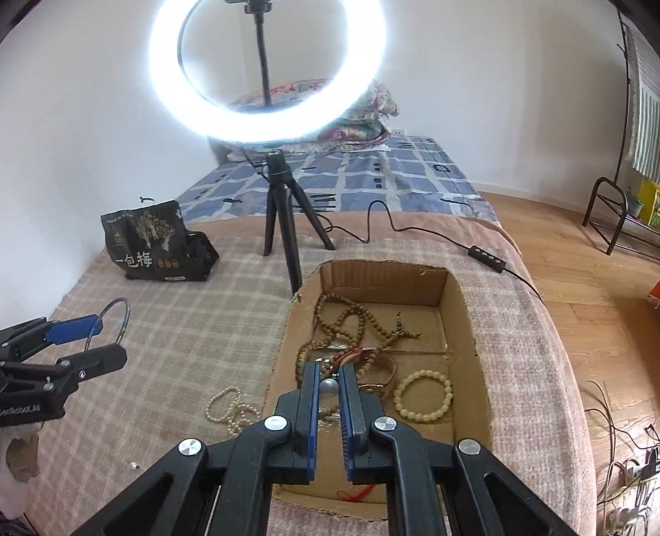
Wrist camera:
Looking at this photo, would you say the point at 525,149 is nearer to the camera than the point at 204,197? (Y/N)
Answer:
N.
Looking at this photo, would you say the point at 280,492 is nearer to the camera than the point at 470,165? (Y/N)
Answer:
Y.
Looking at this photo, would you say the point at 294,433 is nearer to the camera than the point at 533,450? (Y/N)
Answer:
Y.
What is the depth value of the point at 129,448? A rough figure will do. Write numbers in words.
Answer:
Twenty centimetres.
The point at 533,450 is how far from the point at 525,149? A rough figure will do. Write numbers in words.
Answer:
One hundred seventy-three centimetres.
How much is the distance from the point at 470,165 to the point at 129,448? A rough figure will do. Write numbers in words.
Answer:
One hundred eighty-three centimetres.
